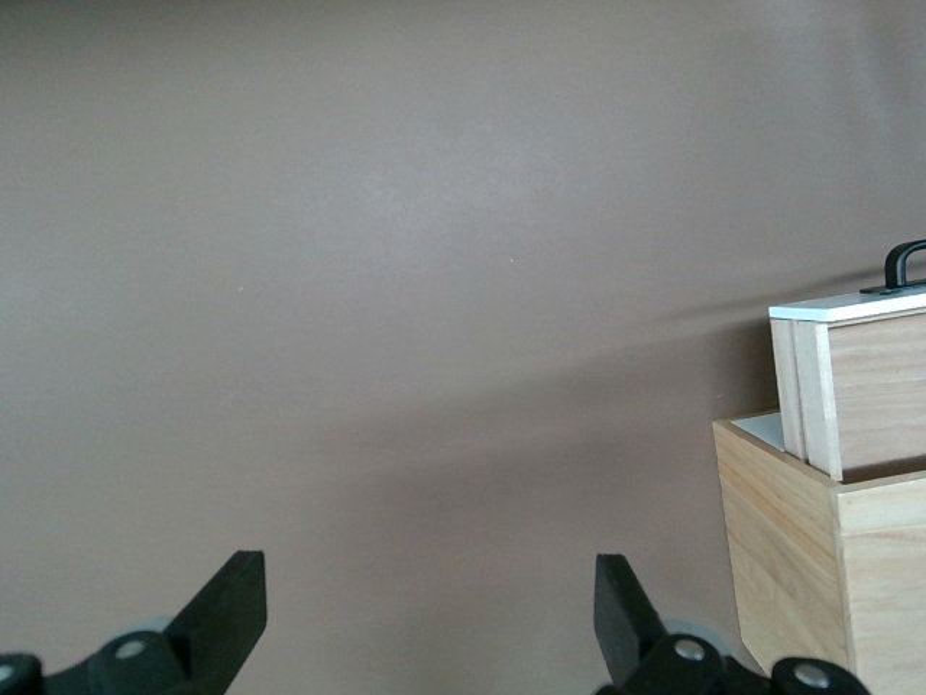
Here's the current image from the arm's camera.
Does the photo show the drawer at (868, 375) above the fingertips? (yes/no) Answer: Yes.
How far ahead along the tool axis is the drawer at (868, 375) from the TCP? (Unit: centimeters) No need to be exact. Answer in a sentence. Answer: The approach-axis offset between the TCP and the drawer at (868, 375) is 27 centimeters.
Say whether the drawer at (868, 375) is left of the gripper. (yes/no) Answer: No.
